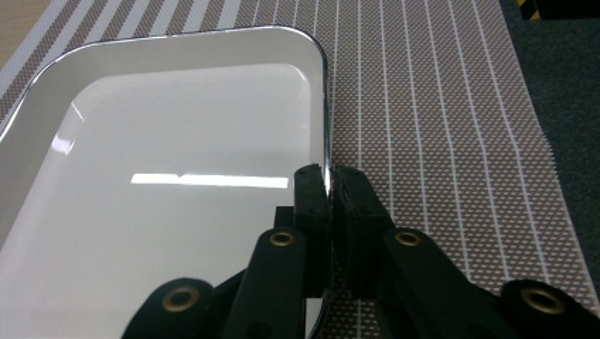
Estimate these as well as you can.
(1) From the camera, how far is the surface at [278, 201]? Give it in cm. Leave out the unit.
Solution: 11.6
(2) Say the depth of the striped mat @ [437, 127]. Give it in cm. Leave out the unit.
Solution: 14.0
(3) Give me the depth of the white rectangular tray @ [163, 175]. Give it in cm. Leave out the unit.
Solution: 13.5
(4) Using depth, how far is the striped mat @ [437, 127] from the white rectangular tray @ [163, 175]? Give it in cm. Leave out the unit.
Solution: 12.5
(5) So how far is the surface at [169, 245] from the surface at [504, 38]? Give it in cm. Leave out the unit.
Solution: 19.0
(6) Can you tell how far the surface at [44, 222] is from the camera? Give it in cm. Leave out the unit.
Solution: 13.1
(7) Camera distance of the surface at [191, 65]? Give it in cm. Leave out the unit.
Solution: 17.1
